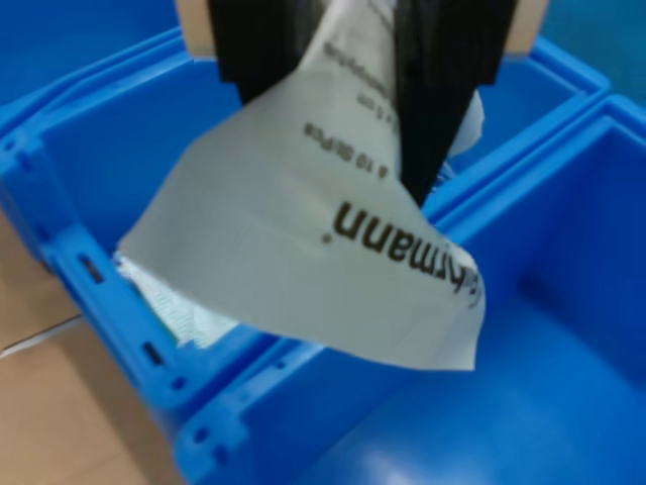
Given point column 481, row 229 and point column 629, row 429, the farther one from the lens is point column 629, row 429.
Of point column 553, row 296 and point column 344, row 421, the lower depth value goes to point column 344, row 421.
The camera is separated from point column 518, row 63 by 29.2 cm.
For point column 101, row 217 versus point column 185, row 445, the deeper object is point column 101, row 217.
